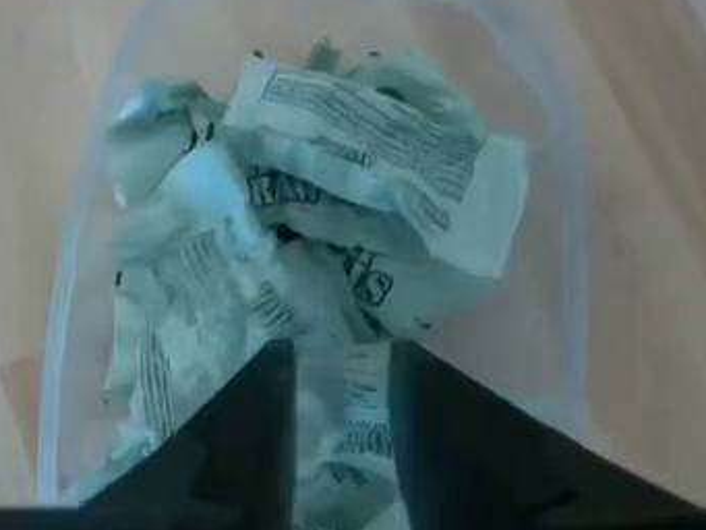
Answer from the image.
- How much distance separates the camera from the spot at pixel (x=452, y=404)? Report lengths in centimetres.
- 8.3 cm
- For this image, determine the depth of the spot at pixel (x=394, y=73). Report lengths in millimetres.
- 129 mm
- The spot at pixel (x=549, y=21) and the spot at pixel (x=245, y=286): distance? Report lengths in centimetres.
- 12.7 cm
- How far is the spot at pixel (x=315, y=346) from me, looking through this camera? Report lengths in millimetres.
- 118 mm
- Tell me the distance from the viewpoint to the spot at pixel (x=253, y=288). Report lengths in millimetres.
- 115 mm
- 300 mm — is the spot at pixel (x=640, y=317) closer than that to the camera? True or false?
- True
